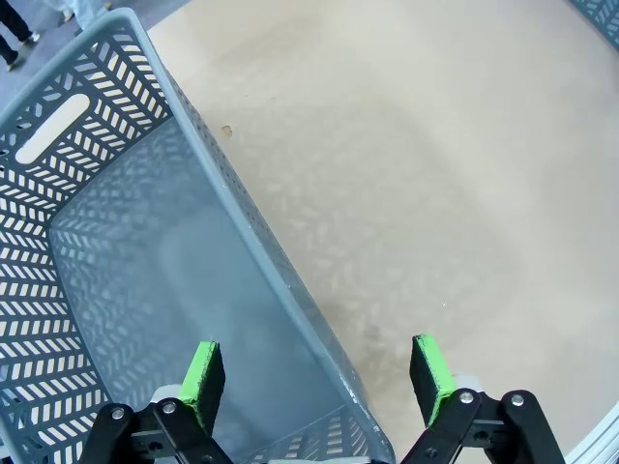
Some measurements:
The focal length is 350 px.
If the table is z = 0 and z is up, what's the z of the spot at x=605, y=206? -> 0 mm
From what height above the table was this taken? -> 253 mm
